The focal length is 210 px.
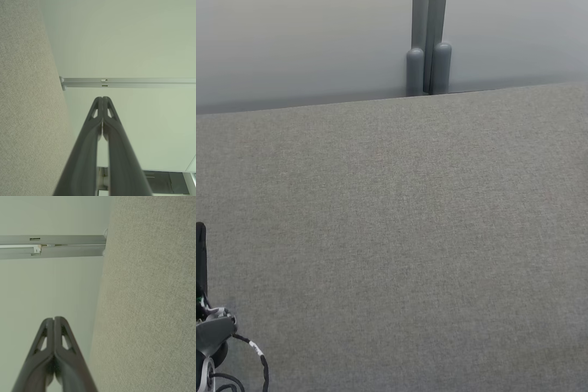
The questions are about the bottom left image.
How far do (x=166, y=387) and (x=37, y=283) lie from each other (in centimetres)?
46.7

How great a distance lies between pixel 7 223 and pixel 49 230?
119 millimetres

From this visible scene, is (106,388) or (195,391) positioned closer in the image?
(195,391)

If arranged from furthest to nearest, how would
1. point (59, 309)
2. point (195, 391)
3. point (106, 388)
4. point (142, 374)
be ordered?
point (59, 309), point (106, 388), point (142, 374), point (195, 391)

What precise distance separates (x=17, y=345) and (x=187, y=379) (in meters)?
0.590

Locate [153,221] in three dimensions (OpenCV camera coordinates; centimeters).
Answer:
(6.7, -9.0, 28.7)

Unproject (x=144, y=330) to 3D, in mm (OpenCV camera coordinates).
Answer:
(63, 53, 313)

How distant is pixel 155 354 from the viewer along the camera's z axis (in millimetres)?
293

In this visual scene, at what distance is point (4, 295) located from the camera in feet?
1.972

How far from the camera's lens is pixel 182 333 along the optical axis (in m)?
0.239

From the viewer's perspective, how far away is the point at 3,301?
1.991 ft

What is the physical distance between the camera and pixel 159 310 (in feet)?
0.904

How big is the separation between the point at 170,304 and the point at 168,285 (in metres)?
0.022

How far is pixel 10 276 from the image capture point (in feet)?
1.925

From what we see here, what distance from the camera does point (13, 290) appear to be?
0.605 meters

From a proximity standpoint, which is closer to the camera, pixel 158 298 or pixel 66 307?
pixel 158 298

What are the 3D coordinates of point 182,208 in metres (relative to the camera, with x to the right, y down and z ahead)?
(0.084, -0.087, 0.241)

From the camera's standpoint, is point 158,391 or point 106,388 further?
point 106,388

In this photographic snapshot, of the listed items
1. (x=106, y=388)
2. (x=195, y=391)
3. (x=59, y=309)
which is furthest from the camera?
(x=59, y=309)

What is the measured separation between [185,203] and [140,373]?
0.745 feet

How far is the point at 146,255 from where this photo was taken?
30.6 centimetres

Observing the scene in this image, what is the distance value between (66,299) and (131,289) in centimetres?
36.9

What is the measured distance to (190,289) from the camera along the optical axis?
0.232 metres
